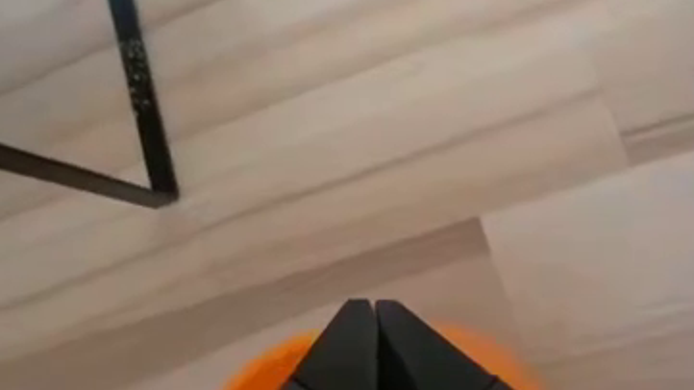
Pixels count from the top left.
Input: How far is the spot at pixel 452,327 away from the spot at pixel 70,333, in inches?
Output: 6.2
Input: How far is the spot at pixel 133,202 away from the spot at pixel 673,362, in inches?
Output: 7.5
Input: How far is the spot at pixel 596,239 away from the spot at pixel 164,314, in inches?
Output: 6.3
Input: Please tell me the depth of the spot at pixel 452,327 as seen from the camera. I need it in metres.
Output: 0.210
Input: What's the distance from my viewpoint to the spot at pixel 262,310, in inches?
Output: 9.1
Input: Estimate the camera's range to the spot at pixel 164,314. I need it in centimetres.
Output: 24.2
